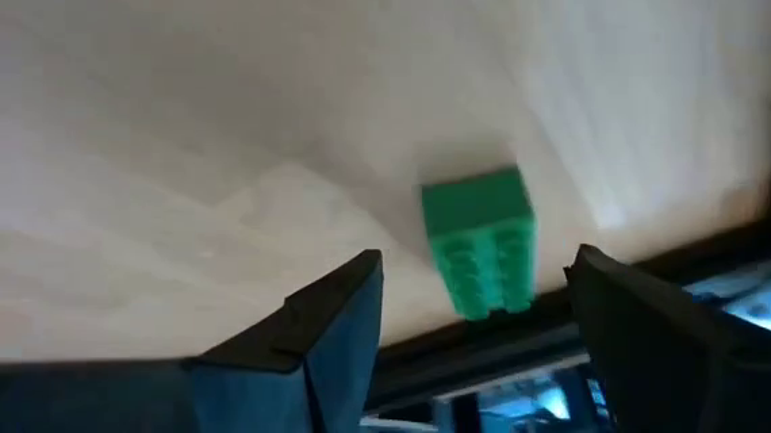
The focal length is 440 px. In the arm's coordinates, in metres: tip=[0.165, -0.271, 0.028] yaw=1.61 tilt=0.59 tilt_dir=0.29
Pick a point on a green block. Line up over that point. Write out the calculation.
Green block: at (476, 240)
Spot straight below the gripper: (452, 168)
Error right in the picture: about 0.005 m
Error up in the picture: about -0.012 m
Picture right, in the arm's axes = (cos(yaw), sin(yaw)) = (cos(1.61), sin(1.61)) = (-0.039, 0.999)
Picture up, in the arm's axes = (-sin(yaw), cos(yaw)) = (-0.999, -0.039)
Move = error right * picture right + error up * picture up = 0.005 * (-0.039, 0.999) + (-0.012) * (-0.999, -0.039) = (0.012, 0.005) m
Target = tip + move = (0.165, -0.271) + (0.012, 0.005) = (0.177, -0.266) m
Length of the move = sqrt(0.012^2 + 0.005^2) = 0.013 m
Lined up before moving (within 0.02 m)? 0.013 < 0.02, so yes
